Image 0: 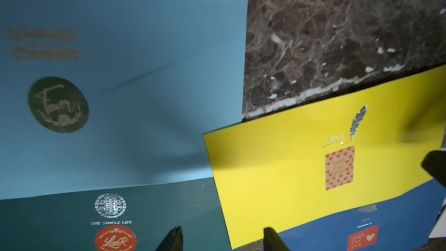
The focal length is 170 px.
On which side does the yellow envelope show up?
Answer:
right
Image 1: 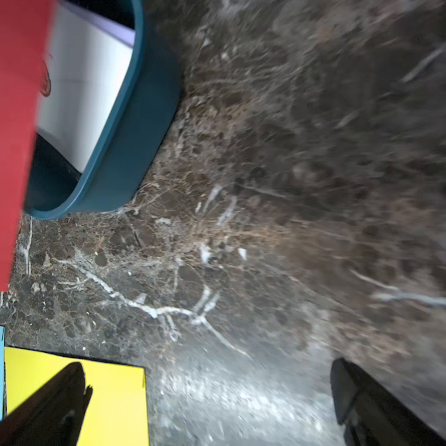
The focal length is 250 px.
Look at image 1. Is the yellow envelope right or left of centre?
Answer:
left
